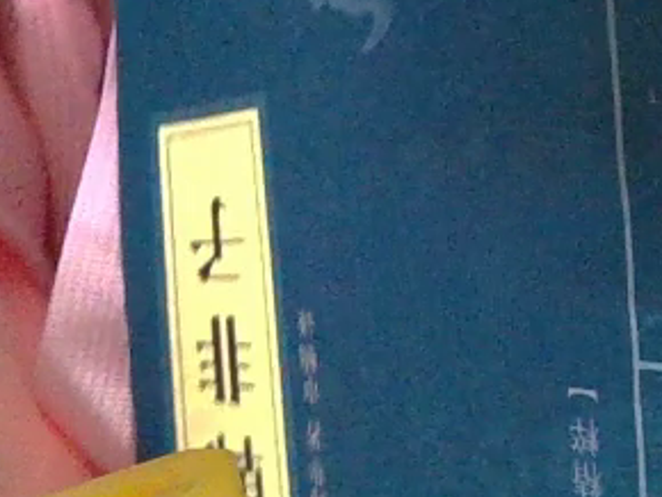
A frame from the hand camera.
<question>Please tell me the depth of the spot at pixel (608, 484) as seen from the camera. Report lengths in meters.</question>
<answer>0.109 meters</answer>
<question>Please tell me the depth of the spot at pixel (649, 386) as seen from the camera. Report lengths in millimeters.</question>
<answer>102 millimeters</answer>
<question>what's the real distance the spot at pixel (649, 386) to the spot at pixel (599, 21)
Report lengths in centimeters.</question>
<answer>4.4 centimeters</answer>
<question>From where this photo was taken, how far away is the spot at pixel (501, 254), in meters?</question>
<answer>0.119 meters</answer>
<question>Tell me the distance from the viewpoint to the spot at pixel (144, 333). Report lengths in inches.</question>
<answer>7.6 inches</answer>
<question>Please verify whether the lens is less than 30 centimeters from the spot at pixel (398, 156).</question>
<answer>yes</answer>
